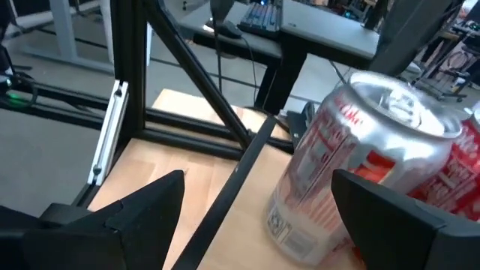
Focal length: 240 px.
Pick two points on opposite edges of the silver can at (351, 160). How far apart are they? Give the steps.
Physical size ~ 13.2 cm
Endpoints: (268, 232), (425, 96)
Size in the image = sqrt((425 - 268)**2 + (232 - 96)**2) = 208 px
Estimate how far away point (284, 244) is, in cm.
17.0
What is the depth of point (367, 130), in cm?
11.1
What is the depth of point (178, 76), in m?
2.228
